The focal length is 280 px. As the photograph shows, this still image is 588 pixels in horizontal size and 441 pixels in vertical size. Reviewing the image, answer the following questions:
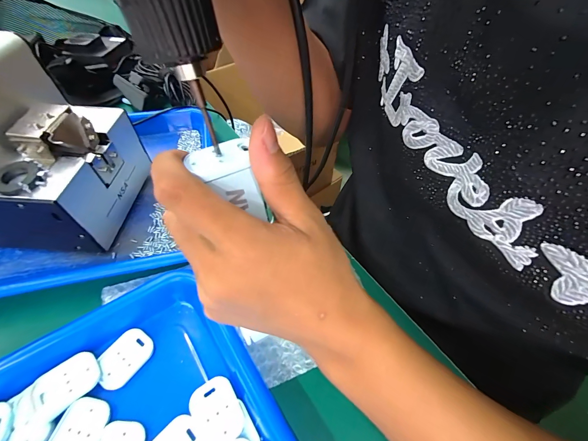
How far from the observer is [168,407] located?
0.194m

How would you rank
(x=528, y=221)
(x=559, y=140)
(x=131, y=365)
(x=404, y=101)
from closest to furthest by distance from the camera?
1. (x=559, y=140)
2. (x=528, y=221)
3. (x=404, y=101)
4. (x=131, y=365)

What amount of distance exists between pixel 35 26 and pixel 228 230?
2.073 ft

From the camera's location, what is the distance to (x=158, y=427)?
0.615 feet

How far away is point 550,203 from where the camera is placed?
11.7 centimetres

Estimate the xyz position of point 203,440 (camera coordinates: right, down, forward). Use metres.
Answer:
(-0.059, 0.143, 0.184)

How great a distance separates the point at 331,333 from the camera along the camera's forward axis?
152 mm

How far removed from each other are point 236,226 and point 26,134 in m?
0.224

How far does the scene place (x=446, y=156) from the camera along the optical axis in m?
0.175

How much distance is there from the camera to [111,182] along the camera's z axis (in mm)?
265

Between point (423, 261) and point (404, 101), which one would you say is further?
point (423, 261)

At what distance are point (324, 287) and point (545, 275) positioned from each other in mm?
106

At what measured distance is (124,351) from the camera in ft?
0.709

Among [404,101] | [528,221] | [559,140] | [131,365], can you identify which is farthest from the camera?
[131,365]

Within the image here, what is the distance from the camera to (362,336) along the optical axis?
151 mm

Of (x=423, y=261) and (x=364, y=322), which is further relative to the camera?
(x=423, y=261)

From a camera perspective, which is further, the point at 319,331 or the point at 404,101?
the point at 404,101

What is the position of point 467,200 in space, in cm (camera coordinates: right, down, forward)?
(9.6, -1.1, 15.6)

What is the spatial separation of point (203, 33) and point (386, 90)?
15.9cm

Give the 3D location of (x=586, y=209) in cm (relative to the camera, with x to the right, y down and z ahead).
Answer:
(11.2, -0.4, 10.8)

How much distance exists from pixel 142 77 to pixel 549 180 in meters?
0.474

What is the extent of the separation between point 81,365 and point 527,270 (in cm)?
29.0

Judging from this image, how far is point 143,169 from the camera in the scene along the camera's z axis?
0.317 m
